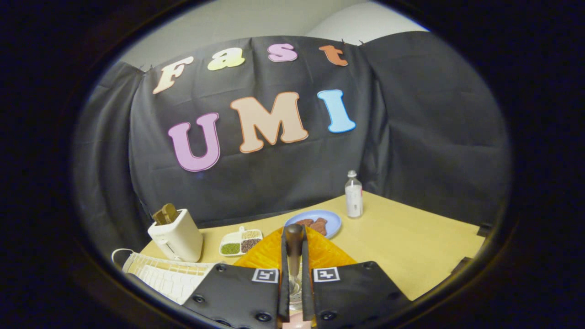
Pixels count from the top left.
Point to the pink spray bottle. I can't see the pink spray bottle here.
Give a pixel on the small bottle, and its distance along the optical axis in centimetres. (353,195), 49.9cm
